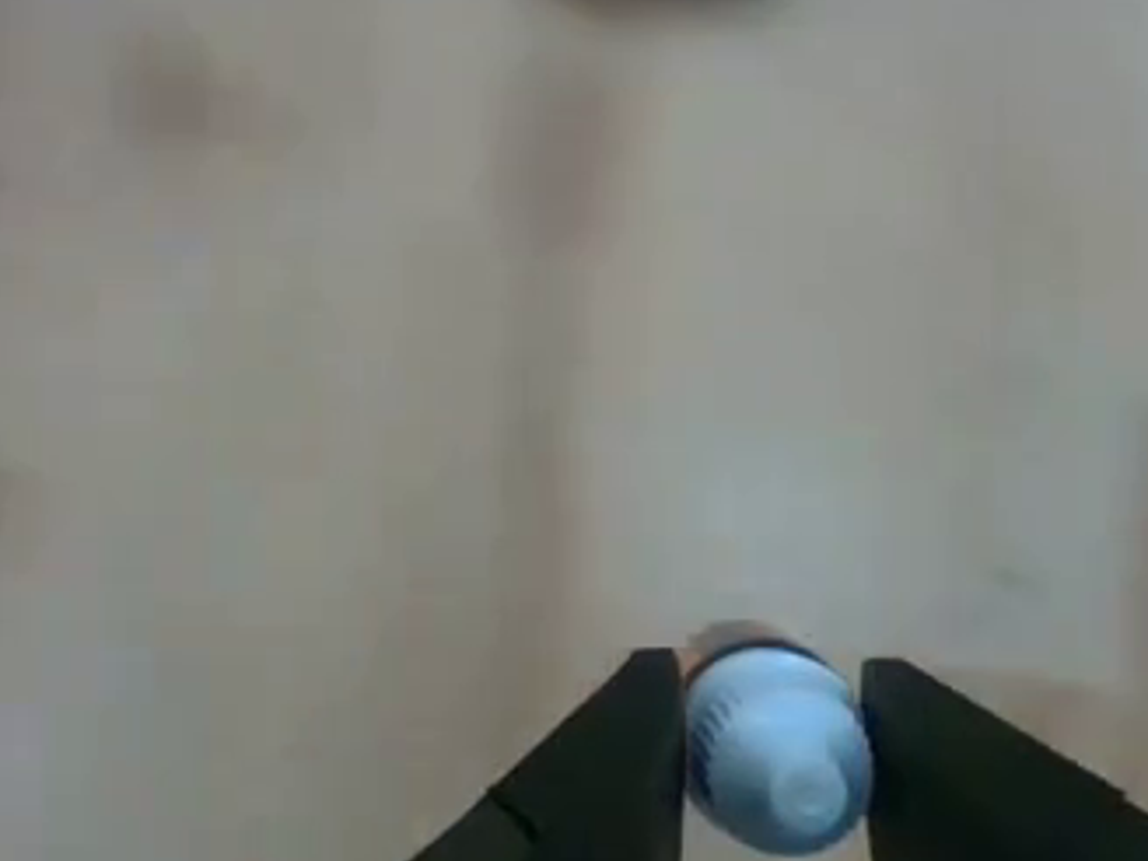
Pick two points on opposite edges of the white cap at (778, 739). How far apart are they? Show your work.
Actual span ≈ 1.8 cm
Endpoints: (774, 648), (784, 850)
Span in pixels = sqrt((784 - 774)^2 + (850 - 648)^2) = 202 px
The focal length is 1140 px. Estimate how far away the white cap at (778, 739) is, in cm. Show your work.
Distance from the camera = focal length * actual span / span in pixels = 1140 * 1.8 / 202 = 10.2 cm
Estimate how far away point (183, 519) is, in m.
0.179
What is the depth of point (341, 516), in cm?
18.0
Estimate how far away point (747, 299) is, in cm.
18.9
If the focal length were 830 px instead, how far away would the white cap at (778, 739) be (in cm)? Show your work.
Distance from the camera = focal length * actual span / span in pixels = 830 * 1.8 / 202 = 7.4 cm
